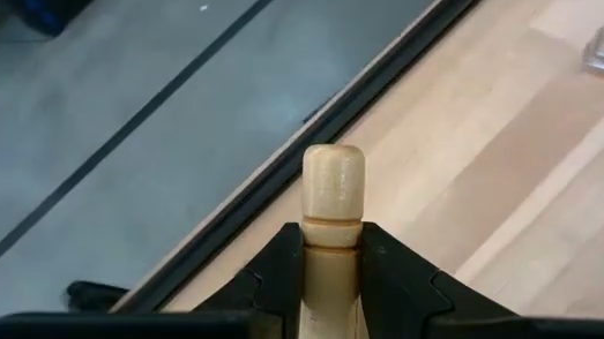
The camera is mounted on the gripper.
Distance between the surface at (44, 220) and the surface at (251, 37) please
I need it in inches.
Just about 49.3 in.
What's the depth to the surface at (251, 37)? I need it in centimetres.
It's roughly 173.1 cm from the lens.
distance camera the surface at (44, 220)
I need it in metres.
About 1.633 m.
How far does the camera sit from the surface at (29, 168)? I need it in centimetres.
180.6 cm or so.
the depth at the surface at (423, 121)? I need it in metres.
Estimated at 0.329 m.
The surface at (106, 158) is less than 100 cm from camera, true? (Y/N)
N
